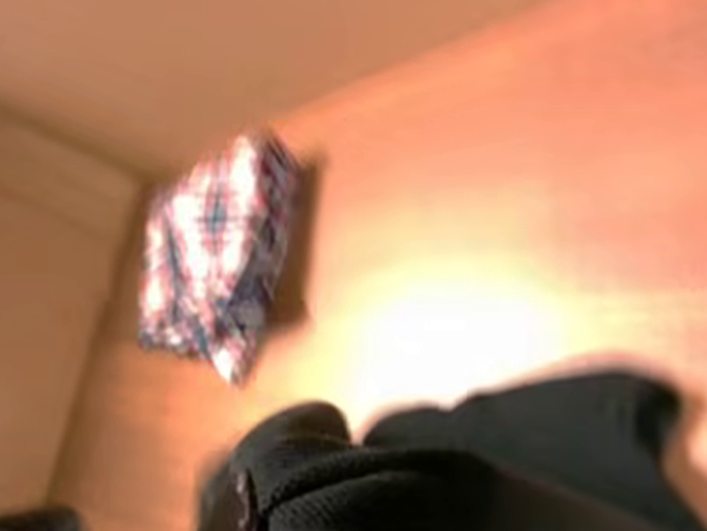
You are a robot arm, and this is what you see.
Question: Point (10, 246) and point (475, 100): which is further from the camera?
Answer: My answer is point (10, 246).

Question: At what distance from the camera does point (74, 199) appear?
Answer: 87.9 cm.

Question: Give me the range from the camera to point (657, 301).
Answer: It's about 37.3 cm away.

